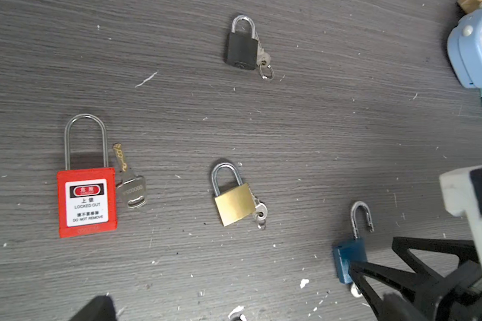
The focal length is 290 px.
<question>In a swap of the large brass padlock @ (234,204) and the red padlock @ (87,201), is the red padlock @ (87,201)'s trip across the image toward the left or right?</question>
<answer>right</answer>
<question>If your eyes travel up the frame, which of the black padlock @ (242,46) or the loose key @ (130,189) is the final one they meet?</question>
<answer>the black padlock</answer>
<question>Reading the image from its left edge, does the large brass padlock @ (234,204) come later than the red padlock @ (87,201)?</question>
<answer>yes</answer>
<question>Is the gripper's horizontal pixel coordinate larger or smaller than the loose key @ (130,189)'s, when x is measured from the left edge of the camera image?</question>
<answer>larger</answer>
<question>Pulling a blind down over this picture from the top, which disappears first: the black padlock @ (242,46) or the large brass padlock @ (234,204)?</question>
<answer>the black padlock</answer>
